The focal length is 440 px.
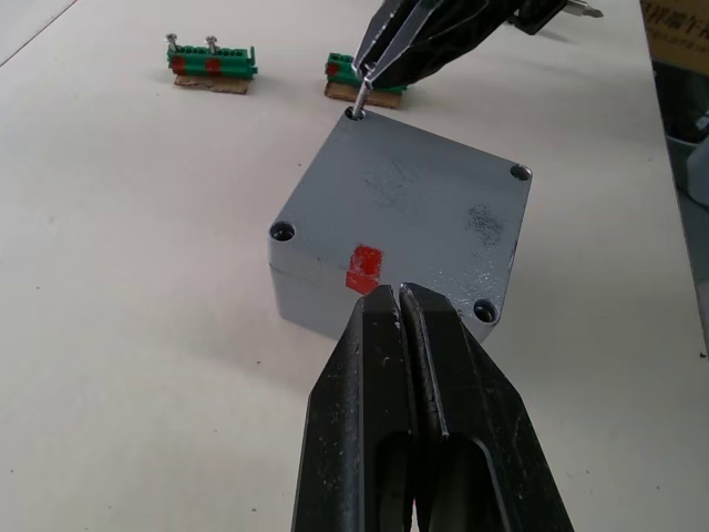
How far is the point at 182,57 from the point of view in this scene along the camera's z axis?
9.47 inches

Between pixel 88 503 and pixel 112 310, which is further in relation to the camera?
pixel 112 310

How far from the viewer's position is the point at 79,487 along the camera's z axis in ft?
0.46

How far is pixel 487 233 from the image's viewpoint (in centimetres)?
14.2

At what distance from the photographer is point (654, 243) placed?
229 millimetres

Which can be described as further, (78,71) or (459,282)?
(78,71)

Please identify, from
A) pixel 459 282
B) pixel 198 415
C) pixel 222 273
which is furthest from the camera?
pixel 222 273

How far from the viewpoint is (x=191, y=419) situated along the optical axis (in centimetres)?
15.7

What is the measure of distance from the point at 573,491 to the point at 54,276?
22.0cm

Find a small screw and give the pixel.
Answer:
[357,99]

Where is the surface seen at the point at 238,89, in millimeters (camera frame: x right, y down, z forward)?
(-68, -102, 251)

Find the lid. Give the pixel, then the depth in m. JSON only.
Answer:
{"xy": [404, 204], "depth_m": 0.146}

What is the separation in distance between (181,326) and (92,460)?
0.05 m

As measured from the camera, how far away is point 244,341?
0.17 metres

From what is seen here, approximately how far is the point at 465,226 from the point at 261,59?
0.20m

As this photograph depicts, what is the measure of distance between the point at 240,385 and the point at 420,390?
0.12 m

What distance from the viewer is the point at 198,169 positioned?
0.725 feet

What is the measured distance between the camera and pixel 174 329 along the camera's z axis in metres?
0.17

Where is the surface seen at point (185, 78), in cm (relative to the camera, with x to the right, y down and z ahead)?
(-9.9, -10.8, 25.0)
